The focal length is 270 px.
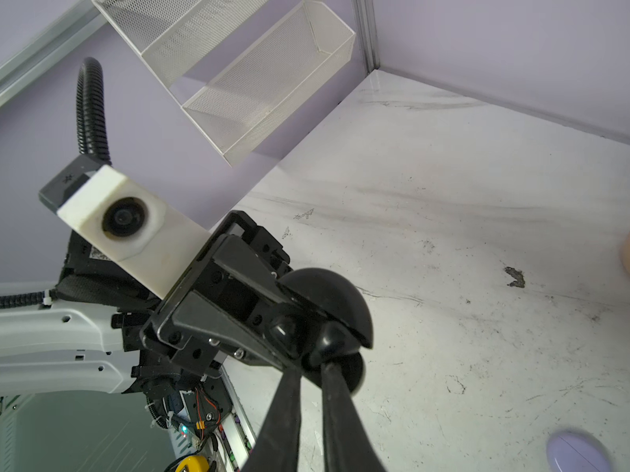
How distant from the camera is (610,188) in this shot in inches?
15.85

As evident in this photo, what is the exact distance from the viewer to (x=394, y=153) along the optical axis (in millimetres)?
565

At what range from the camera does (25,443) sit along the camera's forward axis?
1.795ft

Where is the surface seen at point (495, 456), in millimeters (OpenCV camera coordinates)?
(208, 239, 321)

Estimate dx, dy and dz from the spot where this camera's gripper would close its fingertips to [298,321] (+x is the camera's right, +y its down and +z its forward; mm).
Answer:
(-3, -14, 17)

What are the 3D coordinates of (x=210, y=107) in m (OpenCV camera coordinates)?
(-0.210, -0.241, 0.519)

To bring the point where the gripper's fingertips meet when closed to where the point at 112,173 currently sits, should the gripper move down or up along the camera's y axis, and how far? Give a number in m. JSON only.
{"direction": "up", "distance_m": 0.074}

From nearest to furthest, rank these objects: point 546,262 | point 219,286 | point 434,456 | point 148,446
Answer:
1. point 219,286
2. point 434,456
3. point 546,262
4. point 148,446

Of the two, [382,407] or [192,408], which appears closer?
[382,407]

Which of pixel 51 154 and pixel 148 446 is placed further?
pixel 148 446

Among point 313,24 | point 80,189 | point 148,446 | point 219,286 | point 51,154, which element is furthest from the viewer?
point 313,24

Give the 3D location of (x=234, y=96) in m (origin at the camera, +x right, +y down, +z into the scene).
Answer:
(-0.167, -0.270, 0.534)

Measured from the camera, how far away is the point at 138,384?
363 millimetres

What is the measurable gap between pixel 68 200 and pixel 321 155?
0.56 metres

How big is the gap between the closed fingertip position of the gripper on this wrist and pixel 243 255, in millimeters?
86

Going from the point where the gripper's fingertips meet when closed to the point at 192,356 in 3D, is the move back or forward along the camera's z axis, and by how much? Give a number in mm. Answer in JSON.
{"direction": "forward", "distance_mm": 80}

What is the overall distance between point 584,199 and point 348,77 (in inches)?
22.11

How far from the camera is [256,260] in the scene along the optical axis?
158mm

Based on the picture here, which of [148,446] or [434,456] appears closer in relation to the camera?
[434,456]

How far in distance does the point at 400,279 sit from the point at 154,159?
0.52m

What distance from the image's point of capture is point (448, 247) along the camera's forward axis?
443 millimetres

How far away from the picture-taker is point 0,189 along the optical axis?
41.3 centimetres

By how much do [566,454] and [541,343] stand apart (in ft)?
0.35

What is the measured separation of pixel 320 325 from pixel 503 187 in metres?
0.48

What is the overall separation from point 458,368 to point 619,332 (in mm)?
185

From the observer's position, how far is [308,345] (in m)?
0.11

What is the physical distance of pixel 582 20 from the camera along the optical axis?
1.266ft
